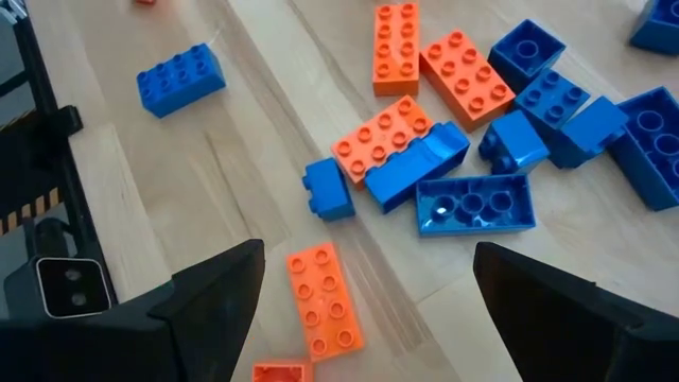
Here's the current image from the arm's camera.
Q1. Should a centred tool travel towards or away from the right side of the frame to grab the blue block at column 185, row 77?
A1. Away from

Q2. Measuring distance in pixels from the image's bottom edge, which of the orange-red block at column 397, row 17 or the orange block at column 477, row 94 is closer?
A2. The orange block

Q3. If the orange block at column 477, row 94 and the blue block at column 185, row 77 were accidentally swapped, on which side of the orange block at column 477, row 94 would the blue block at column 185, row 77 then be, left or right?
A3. Right

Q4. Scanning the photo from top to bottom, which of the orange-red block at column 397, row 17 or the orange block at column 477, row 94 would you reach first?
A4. The orange-red block

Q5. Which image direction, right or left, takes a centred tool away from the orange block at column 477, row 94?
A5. Left

